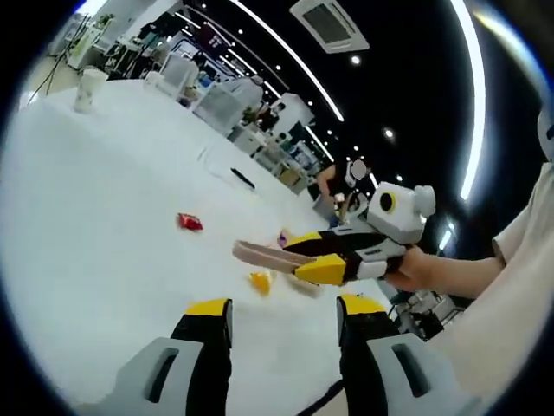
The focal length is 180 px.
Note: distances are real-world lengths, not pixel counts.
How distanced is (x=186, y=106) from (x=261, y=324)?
7.009ft

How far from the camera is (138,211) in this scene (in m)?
0.203

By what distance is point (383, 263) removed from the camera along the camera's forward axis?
17.0 cm

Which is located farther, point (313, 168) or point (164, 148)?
point (313, 168)

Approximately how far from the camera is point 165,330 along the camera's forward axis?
0.429 feet

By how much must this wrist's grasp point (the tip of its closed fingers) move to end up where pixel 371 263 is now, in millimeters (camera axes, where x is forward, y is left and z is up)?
(45, -97, -3)

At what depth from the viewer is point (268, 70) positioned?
4.788m

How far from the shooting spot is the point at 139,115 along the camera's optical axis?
359 mm

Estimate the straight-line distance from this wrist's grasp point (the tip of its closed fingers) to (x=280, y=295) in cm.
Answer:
24.5

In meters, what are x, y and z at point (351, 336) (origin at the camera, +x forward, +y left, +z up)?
(0.067, -0.033, -0.058)

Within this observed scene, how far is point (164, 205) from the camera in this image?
26.1 cm

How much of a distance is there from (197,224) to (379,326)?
0.945 feet

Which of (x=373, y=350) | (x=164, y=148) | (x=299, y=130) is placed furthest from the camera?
(x=299, y=130)

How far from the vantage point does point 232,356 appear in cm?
16.4

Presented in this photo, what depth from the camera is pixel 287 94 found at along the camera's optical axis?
5124 millimetres

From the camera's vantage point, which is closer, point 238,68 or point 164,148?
point 164,148

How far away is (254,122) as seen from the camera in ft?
9.854

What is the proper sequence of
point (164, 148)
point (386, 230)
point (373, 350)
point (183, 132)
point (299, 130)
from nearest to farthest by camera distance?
point (373, 350) < point (386, 230) < point (164, 148) < point (183, 132) < point (299, 130)

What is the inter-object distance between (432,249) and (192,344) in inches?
227.11

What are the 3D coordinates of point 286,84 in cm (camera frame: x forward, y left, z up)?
(494.2, -15.3, 416.7)

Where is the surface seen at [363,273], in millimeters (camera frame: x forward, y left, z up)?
(173, -87, -64)

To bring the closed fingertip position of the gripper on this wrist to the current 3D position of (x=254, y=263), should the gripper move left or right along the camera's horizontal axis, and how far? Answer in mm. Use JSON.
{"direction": "left", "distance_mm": 23}

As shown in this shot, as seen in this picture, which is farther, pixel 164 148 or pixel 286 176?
pixel 286 176

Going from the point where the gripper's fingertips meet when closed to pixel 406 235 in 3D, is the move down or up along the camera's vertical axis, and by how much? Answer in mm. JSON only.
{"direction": "up", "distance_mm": 23}

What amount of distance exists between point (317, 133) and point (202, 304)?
6.019 metres

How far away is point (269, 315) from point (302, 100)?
6203mm

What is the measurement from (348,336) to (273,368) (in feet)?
0.652
